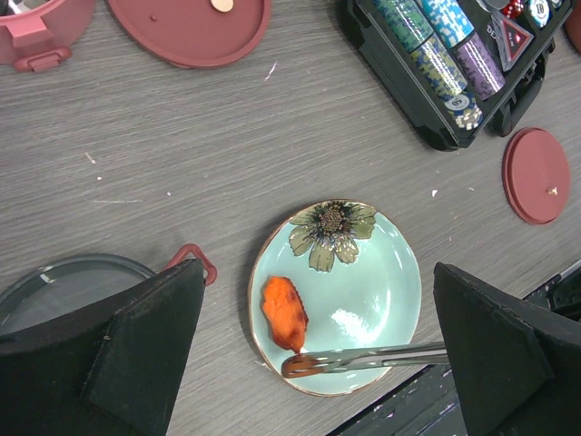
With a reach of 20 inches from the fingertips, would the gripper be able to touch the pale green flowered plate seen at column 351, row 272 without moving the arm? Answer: yes
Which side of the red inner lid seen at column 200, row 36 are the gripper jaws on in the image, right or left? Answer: right
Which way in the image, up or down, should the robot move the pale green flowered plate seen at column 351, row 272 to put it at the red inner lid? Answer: up
